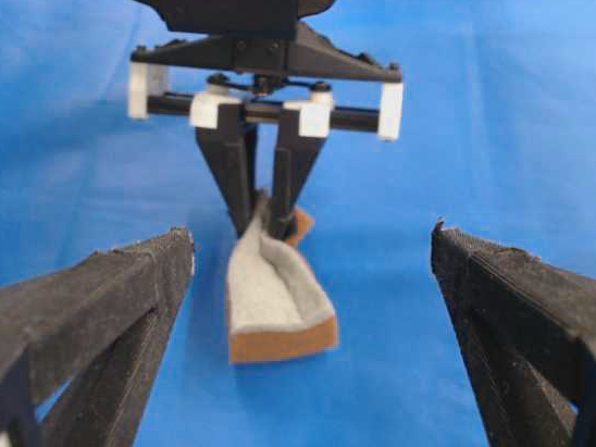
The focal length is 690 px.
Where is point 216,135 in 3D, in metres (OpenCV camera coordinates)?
(-0.039, -0.043, 0.336)

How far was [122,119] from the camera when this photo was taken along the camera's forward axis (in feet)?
1.55

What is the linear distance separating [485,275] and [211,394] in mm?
261

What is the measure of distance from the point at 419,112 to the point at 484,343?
347 millimetres

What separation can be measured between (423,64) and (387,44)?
1.31 inches

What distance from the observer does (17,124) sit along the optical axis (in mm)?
474

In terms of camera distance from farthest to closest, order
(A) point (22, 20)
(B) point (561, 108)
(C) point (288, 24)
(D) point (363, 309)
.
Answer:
1. (A) point (22, 20)
2. (B) point (561, 108)
3. (D) point (363, 309)
4. (C) point (288, 24)

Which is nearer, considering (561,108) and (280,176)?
(280,176)

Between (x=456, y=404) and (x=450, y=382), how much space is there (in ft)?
0.04

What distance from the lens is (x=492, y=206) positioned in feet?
1.38

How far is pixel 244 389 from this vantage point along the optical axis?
36.3 cm

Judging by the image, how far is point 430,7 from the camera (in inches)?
20.85

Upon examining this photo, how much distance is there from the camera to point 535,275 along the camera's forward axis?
120 mm

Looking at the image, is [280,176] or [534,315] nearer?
[534,315]

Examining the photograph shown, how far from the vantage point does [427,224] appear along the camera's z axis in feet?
1.36

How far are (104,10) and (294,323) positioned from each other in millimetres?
331

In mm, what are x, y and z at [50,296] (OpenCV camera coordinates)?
(-40, 12, 112)

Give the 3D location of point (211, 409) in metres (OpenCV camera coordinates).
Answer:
(-0.045, 0.096, 0.358)

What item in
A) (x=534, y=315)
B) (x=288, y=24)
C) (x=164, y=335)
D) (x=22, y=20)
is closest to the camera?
(x=534, y=315)

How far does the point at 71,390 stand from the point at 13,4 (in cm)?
50.6

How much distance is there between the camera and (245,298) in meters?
0.35

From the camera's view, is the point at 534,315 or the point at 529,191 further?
the point at 529,191

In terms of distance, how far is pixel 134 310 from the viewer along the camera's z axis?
0.423ft
